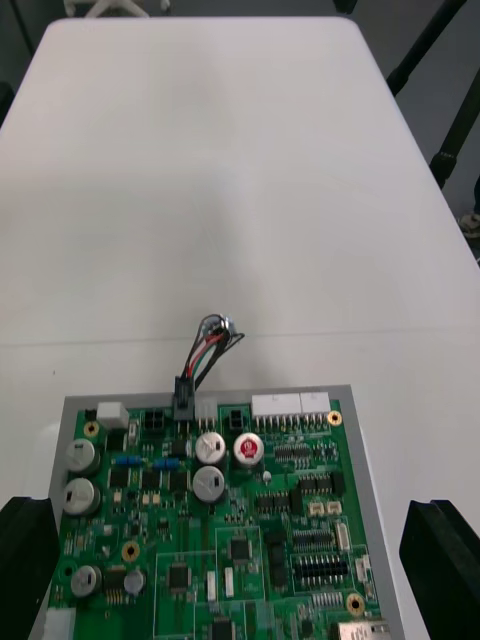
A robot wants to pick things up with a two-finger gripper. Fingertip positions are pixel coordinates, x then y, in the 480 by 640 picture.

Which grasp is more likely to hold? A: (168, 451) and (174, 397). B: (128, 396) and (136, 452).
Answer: B

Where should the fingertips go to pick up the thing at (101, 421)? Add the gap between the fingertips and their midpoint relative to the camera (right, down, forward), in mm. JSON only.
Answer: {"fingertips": [[131, 451], [138, 396]], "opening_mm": 35, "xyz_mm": [-63, 65, 249]}

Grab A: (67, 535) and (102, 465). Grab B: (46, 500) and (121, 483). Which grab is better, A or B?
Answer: B

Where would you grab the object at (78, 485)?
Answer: [[43, 502], [126, 496]]

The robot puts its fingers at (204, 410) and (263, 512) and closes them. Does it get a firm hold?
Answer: No

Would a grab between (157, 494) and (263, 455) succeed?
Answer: No

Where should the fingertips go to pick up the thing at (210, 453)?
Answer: [[191, 424], [226, 521]]

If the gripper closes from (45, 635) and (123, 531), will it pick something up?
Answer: Yes

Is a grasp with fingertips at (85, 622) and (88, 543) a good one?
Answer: Yes

